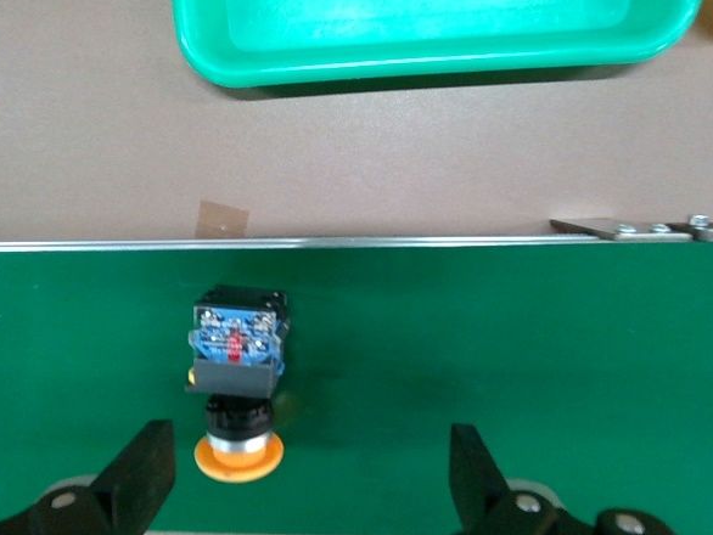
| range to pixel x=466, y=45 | 238 millimetres |
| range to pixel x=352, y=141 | 262 millimetres |
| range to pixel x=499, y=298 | 207 millimetres |
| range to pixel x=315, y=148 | 264 millimetres |
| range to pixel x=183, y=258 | 208 millimetres |
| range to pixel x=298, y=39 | 251 millimetres |
